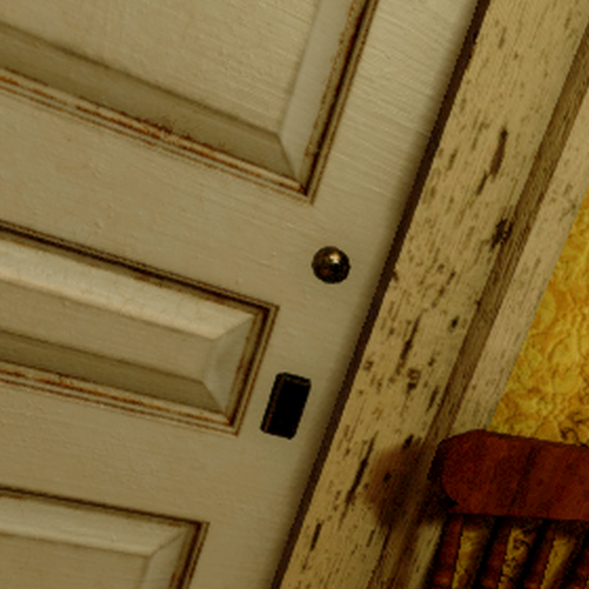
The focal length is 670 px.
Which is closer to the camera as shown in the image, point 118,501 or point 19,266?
point 19,266

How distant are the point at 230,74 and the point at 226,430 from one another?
1.67 feet

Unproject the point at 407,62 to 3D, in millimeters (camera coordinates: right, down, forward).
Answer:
(166, -320, 1000)

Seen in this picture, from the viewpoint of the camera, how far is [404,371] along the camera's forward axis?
103 centimetres

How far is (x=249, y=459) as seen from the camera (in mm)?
1073

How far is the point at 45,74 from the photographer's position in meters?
0.96

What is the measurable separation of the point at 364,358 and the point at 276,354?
14 centimetres

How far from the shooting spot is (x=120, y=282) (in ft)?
3.34

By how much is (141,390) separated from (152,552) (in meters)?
0.27

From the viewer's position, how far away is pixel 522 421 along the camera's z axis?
1.08 metres

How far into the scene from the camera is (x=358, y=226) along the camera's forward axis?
3.38 feet

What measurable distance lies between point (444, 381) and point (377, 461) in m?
0.17

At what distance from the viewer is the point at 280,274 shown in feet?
3.37

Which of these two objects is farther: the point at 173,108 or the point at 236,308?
the point at 236,308

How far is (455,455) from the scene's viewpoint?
2.81 ft

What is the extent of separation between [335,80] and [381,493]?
629mm

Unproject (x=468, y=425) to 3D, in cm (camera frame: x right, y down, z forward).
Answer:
(27, 21, 100)

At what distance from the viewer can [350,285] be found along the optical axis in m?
1.05

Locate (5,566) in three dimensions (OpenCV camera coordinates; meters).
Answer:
(-0.43, 0.42, 1.05)

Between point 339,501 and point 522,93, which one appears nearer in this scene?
point 522,93

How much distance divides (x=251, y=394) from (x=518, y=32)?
647mm
